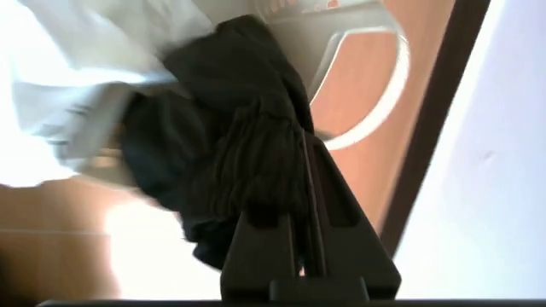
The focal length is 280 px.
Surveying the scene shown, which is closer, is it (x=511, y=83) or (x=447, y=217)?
(x=511, y=83)

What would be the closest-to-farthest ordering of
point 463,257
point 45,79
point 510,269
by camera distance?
point 45,79 → point 510,269 → point 463,257

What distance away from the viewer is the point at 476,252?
22.06 inches

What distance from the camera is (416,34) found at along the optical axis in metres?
0.689

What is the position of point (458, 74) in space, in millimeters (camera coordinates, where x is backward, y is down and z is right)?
(-649, -182, 439)

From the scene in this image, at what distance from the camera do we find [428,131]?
0.702m

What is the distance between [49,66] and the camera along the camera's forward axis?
23.0 centimetres

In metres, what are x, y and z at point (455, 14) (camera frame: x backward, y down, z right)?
(-0.678, -0.337, 0.453)

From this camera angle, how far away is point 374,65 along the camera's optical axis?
67.8 cm

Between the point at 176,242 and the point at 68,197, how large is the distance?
0.246m

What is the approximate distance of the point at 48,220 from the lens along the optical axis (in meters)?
0.575

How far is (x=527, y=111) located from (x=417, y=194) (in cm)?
28.9

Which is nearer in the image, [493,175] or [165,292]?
[493,175]

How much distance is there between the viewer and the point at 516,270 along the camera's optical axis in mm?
493

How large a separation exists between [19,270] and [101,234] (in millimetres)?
176

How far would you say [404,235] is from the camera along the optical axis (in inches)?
28.86

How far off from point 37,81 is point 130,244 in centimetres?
50.6

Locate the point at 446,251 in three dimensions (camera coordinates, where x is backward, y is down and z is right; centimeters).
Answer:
(-62.1, 22.5, 39.3)

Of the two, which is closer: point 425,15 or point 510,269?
point 510,269

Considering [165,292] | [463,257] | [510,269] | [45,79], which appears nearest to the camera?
[45,79]

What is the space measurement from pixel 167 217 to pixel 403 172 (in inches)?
24.36

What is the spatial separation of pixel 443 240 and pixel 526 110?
1.031 feet

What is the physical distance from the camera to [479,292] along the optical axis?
547 mm
